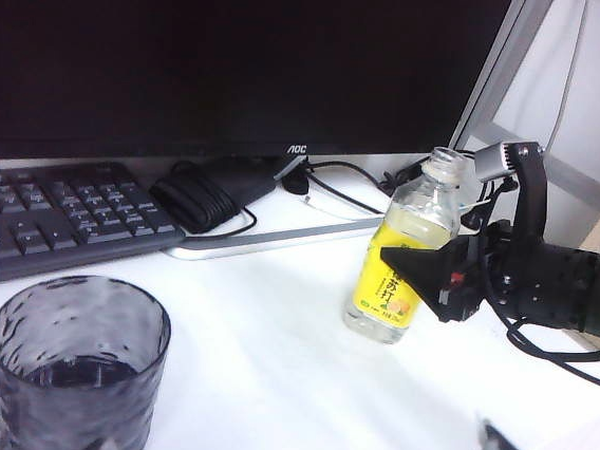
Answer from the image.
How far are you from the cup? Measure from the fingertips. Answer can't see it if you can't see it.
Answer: 0.200 m
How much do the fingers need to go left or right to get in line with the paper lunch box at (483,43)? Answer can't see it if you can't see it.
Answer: can't see it
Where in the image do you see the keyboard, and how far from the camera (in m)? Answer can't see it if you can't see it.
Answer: (68,210), 0.404 m
